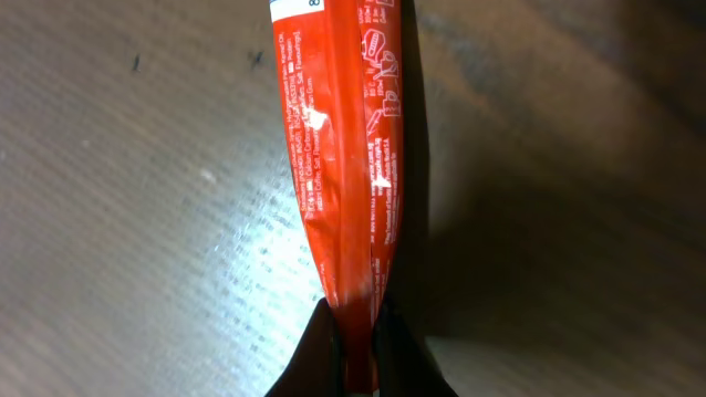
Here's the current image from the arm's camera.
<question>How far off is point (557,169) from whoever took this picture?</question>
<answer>about 8.2 cm</answer>
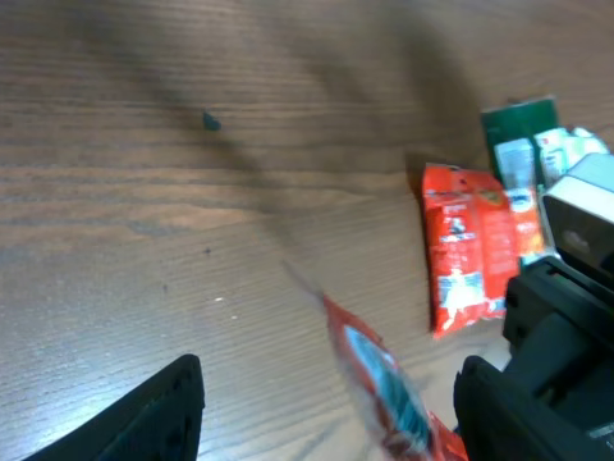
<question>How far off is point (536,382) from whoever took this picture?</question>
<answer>about 14.8 cm</answer>
